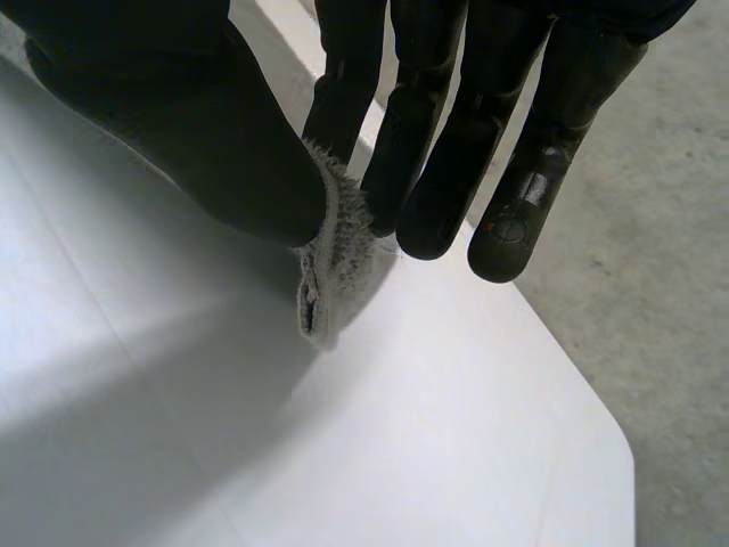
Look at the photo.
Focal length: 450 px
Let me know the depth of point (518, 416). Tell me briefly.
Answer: 43.2 cm from the camera.
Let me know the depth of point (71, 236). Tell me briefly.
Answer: 22.1 cm from the camera.
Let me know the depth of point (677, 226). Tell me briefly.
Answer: 54.0 cm from the camera.
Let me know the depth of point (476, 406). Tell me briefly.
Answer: 38.9 cm from the camera.
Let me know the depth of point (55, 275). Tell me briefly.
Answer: 20.6 cm from the camera.
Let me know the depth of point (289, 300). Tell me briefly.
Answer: 30.4 cm from the camera.
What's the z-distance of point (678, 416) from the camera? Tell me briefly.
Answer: I'd estimate 58.3 cm.
